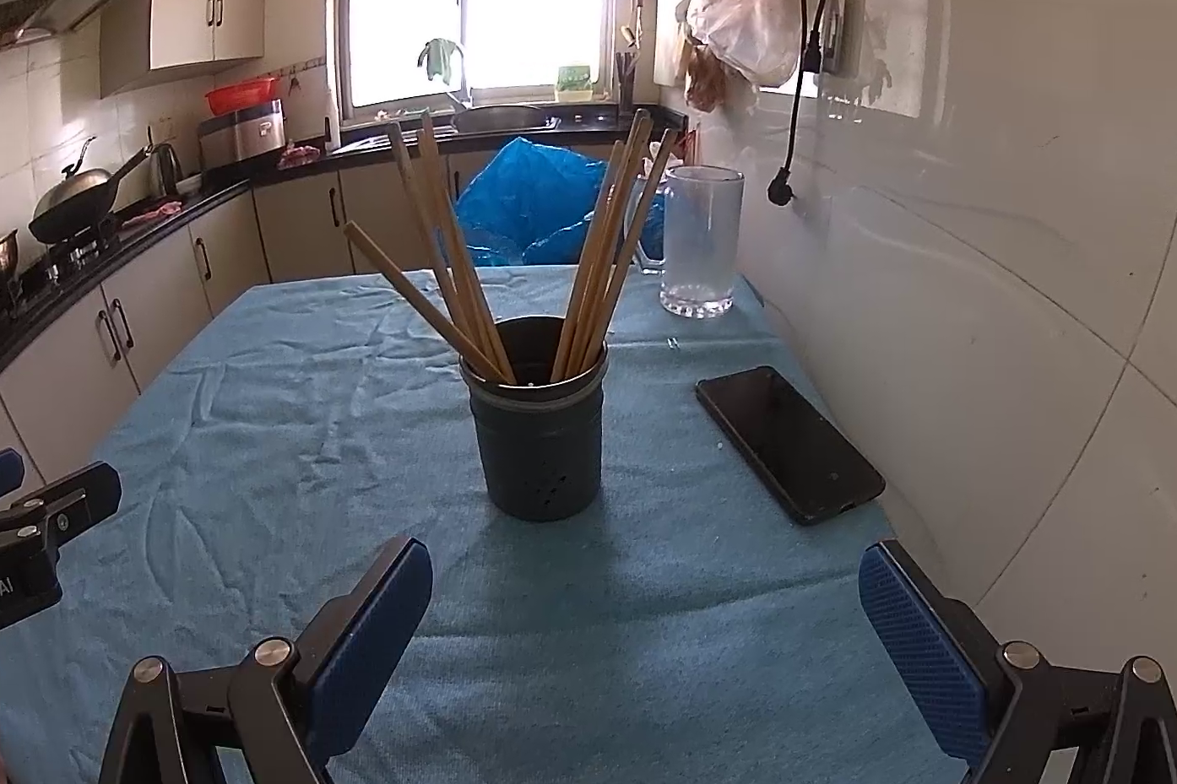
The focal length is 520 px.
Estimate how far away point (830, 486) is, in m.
0.325
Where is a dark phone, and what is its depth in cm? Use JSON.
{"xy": [816, 473], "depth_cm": 33.4}
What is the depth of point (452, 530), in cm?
29.0
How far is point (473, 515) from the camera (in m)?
0.303
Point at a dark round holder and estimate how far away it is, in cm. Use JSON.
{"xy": [539, 435], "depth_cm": 26.4}
